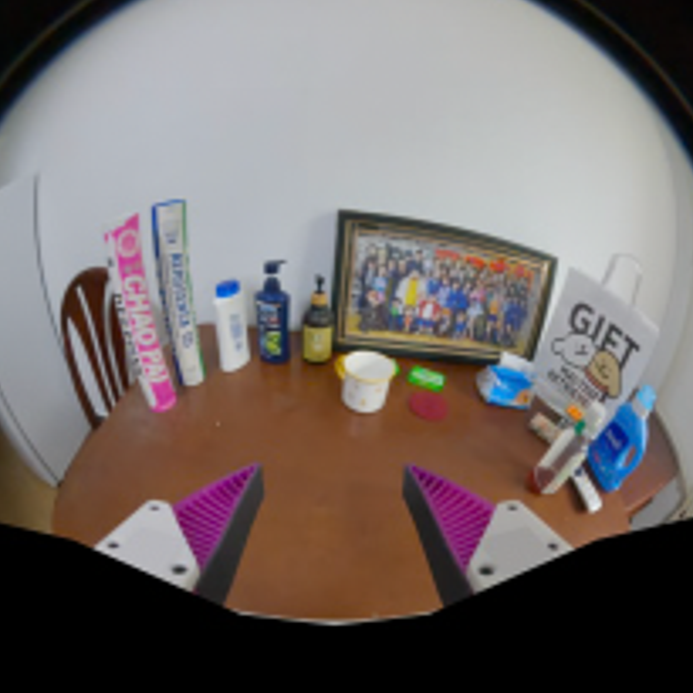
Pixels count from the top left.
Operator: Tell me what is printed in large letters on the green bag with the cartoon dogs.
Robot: The bag is white; it says GIFT.
Operator: The dark blue bottle @ (x=272, y=316) is how far from the camera?
Robot: 604 mm
Operator: How much distance separates the camera from the round brown wooden table @ (x=295, y=471)?
Robot: 442 mm
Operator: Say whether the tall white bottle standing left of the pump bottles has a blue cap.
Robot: Yes, its cap is blue.
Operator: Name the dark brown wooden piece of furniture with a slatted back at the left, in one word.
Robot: Chair
